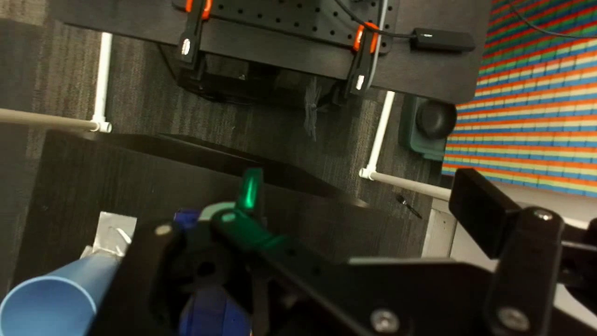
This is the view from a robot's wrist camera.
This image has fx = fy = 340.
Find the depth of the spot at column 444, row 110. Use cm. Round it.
148 centimetres

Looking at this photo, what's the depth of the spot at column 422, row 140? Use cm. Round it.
149 centimetres

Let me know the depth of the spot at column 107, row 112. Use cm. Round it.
132 centimetres

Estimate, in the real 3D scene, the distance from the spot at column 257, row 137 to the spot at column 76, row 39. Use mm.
758 millimetres

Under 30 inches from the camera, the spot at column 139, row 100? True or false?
False

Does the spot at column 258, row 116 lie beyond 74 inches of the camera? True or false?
False

